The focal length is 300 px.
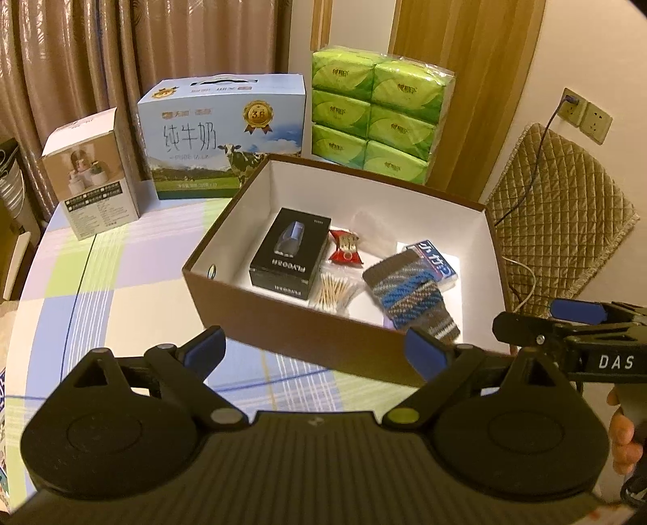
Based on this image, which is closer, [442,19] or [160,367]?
[160,367]

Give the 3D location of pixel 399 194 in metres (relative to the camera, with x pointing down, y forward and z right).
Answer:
(-0.092, 0.424, 0.121)

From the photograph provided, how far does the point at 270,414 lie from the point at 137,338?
1.176 feet

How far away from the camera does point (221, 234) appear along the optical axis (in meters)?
0.34

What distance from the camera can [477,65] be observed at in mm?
563

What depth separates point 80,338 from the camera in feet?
1.03

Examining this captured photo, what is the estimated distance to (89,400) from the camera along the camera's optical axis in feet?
0.17

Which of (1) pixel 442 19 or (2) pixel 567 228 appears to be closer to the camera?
(1) pixel 442 19

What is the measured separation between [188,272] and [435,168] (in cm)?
74.8

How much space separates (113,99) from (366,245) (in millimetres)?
1226

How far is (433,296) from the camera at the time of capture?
37.2 cm

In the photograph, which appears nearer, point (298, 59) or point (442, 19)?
point (442, 19)

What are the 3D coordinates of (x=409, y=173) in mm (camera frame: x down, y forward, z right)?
(-166, 560, 183)

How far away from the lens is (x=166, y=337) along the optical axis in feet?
1.12

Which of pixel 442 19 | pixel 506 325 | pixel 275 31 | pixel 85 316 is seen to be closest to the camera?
pixel 506 325

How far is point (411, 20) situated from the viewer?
44.8 centimetres

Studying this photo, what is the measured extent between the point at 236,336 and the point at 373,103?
0.46m

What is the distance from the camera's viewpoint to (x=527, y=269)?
0.73 meters

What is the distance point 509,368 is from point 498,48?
2.756 ft

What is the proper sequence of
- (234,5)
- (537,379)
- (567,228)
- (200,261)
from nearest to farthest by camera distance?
(537,379)
(200,261)
(567,228)
(234,5)

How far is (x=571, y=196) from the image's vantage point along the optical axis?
22.29 inches

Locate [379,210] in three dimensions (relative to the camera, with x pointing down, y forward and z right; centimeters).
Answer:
(-7.3, 45.4, 9.8)

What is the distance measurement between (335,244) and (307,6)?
3.120ft
